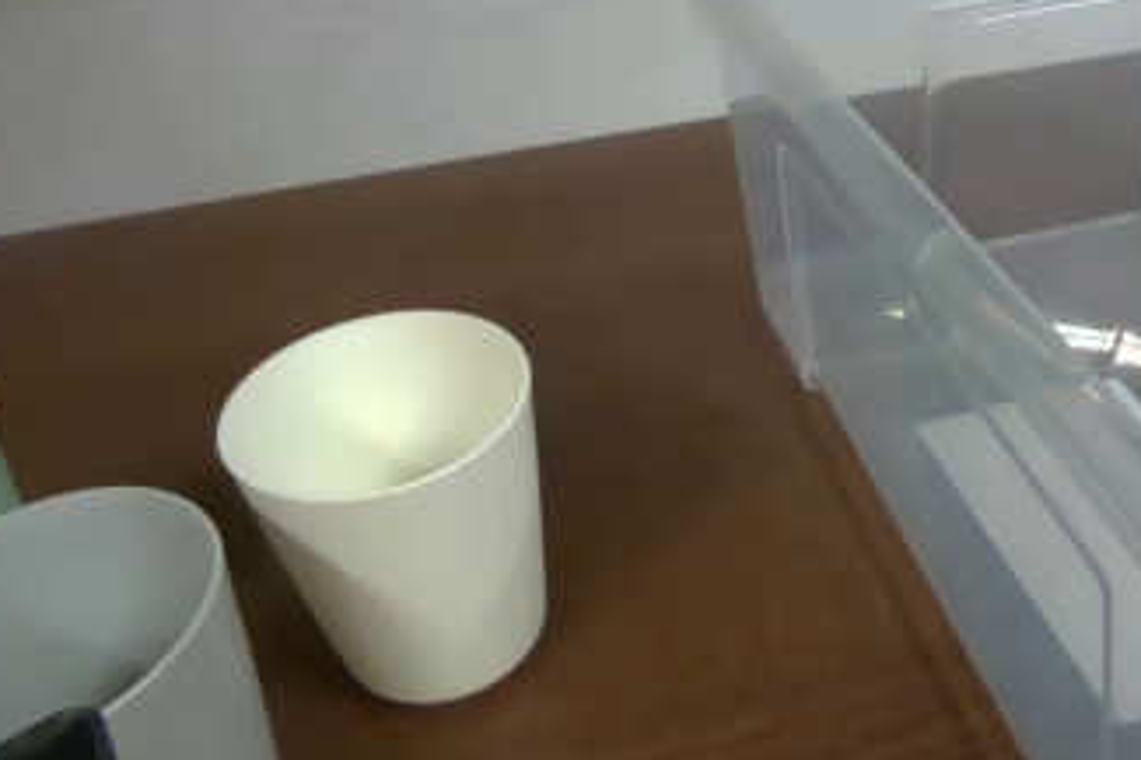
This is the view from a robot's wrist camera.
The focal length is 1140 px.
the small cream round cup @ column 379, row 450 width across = 6.4 cm
